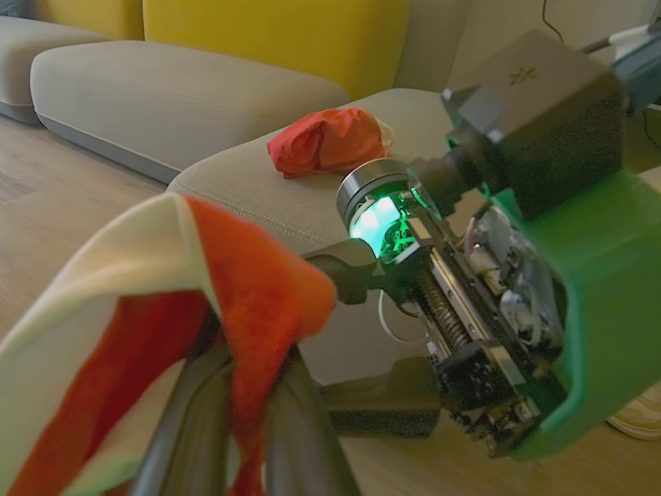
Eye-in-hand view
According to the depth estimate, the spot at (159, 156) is 117.3 cm from the camera.
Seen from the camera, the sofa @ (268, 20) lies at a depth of 143.9 cm.
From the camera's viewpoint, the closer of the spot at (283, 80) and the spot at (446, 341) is the spot at (446, 341).
